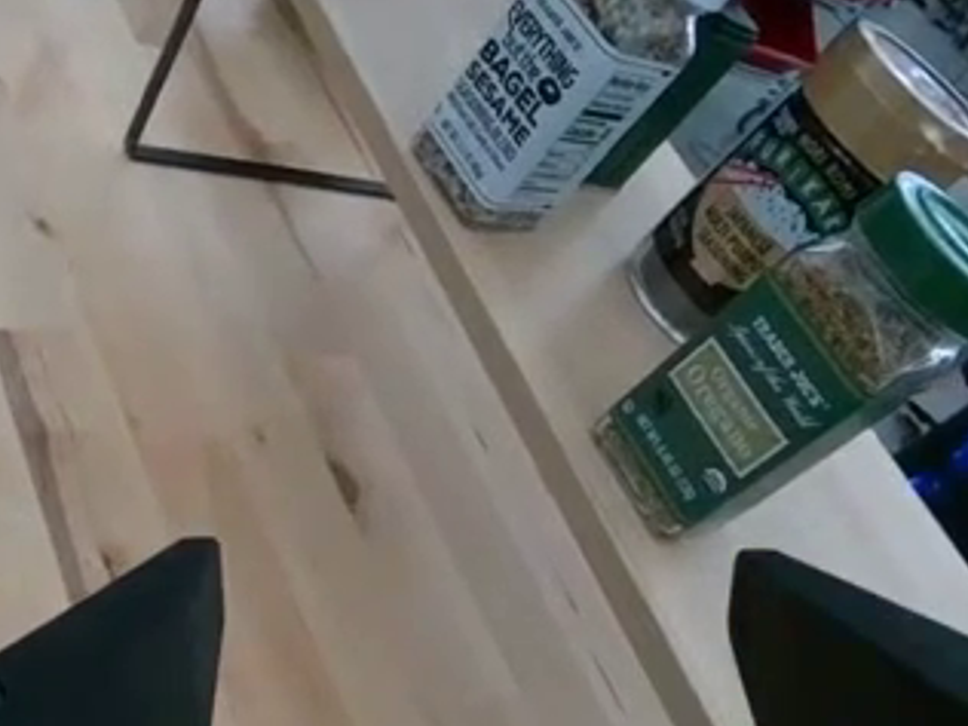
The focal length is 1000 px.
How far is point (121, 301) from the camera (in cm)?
43.4
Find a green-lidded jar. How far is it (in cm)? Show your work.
Location: (865, 313)
Opposite edges: (751, 284), (857, 430)
Size in the image = √((857 − 751)² + (430 − 284)²) = 180 px
True size ≈ 4.5 cm
Distance from the camera = focal length × true size / size in the image = 1000 × 4.5 / 180 = 25.0 cm
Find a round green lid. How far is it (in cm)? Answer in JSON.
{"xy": [941, 255], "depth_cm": 22.2}
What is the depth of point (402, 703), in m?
0.389
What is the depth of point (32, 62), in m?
0.496
